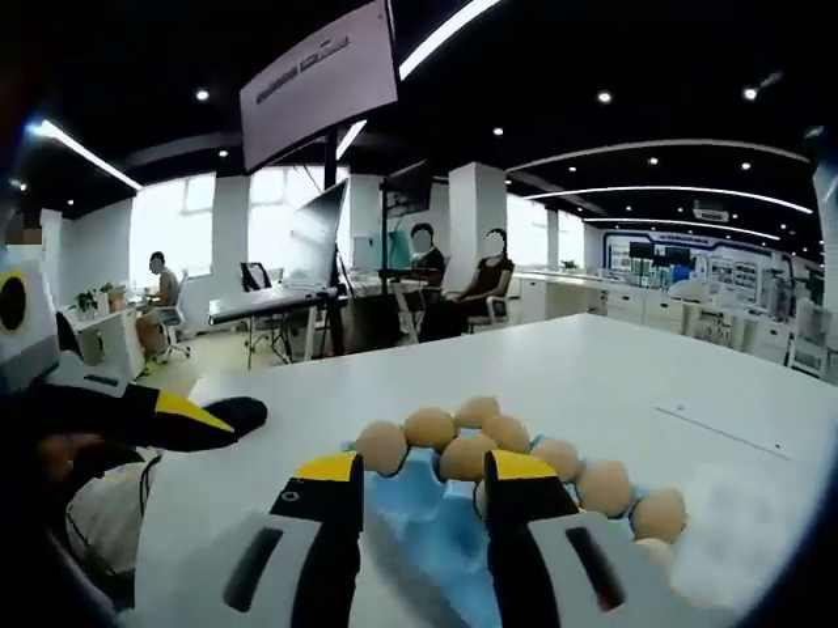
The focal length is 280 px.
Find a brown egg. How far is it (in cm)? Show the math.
Location: (428, 428)
Edge pixels: (404, 422), (454, 433)
Apparent size = sqrt((454 - 404)**2 + (433 - 422)**2) = 51 px
Real size ~ 4.1 cm
Distance = focal length * real size / apparent size = 280 * 4.1 / 51 = 22.5 cm
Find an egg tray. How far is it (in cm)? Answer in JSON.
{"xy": [426, 535], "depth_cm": 12.8}
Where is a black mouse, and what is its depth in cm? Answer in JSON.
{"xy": [242, 412], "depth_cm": 24.9}
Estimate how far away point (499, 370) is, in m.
0.45
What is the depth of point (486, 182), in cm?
408.9
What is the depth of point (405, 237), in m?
1.73
